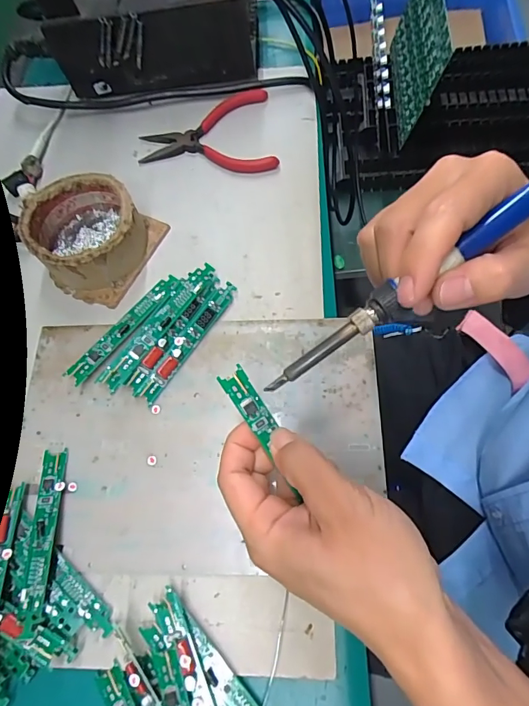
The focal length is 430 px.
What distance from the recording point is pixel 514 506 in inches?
13.81

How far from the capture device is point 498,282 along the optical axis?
201mm

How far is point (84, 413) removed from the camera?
310 millimetres

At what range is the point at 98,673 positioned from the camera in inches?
9.90

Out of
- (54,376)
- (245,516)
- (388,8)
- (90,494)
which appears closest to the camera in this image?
(245,516)

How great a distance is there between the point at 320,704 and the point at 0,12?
2.120 feet

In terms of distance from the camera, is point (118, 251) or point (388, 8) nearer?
point (118, 251)

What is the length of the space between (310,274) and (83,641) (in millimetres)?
286

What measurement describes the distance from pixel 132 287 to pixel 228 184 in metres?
0.126

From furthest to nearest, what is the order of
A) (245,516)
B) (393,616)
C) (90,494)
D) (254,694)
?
(90,494) → (254,694) → (245,516) → (393,616)

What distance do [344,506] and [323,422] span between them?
0.097m

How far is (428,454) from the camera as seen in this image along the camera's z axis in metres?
0.446

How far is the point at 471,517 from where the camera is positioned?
417 millimetres

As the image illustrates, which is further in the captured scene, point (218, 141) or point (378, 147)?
point (378, 147)

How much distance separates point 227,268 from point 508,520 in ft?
1.027

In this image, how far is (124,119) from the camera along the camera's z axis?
41.1 centimetres

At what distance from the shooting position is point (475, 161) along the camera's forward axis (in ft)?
0.722

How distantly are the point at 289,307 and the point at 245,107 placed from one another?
20.9 cm

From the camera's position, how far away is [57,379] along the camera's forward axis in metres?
0.323

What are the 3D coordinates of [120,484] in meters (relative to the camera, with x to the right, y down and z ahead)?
(-0.097, 0.088, 0.290)

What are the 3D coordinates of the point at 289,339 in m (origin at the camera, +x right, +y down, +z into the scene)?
(0.018, -0.010, 0.318)

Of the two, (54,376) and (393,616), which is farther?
(54,376)

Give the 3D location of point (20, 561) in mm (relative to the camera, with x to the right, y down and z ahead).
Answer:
(-151, 129, 267)
